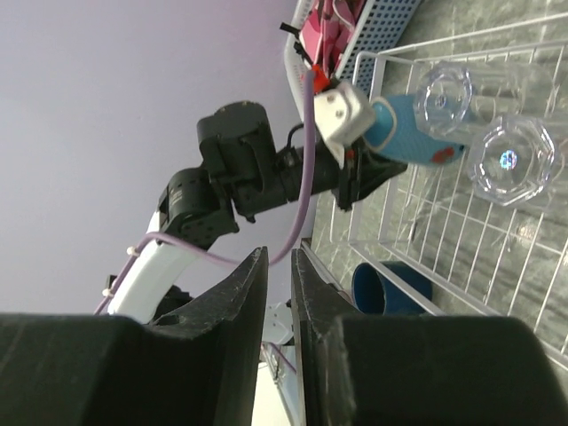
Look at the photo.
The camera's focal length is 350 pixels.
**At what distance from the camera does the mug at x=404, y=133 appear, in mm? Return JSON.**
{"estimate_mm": 348}

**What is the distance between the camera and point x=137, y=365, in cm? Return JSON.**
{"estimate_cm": 3.4}

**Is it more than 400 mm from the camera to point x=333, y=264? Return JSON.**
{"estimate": true}

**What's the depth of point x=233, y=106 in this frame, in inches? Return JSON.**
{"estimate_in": 13.1}

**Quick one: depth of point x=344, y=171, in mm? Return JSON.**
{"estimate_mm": 353}

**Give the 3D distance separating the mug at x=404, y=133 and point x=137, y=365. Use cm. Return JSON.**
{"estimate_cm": 35.2}

